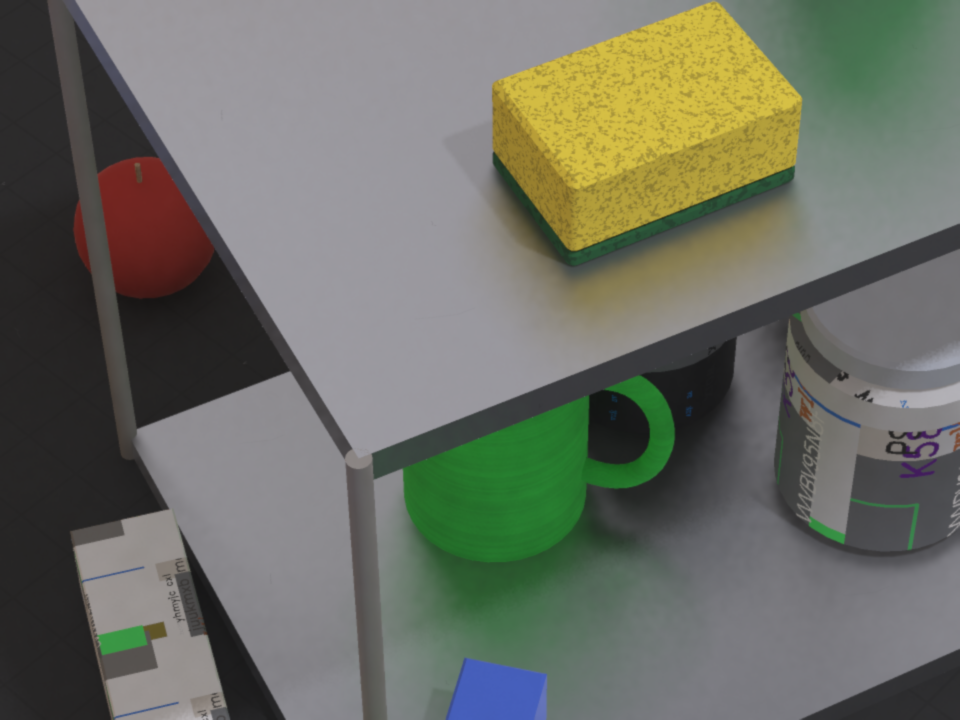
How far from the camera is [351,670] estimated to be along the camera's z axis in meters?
1.156

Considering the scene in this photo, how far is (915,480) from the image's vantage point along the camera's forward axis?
115.1 centimetres

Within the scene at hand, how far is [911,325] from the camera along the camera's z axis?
1119mm

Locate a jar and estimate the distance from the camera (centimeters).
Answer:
(876,411), 112.2 centimeters

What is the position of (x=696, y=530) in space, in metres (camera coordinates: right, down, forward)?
(0.091, 0.072, 1.201)

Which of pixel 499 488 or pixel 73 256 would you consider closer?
pixel 499 488

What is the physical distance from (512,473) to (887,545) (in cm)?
16.2

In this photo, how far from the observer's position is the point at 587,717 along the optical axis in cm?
114.0

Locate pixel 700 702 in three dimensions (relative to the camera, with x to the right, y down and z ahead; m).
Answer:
(0.088, 0.137, 1.144)

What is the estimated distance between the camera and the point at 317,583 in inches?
46.65

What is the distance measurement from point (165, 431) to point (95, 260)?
0.115m

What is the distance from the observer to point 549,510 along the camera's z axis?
46.32 inches

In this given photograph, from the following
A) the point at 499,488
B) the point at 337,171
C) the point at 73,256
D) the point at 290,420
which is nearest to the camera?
the point at 337,171

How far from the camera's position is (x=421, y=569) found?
1189 millimetres

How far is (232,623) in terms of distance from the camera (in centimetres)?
117.2

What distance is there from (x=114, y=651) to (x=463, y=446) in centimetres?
16.0

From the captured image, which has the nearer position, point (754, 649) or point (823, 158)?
point (823, 158)

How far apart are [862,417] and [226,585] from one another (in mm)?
272
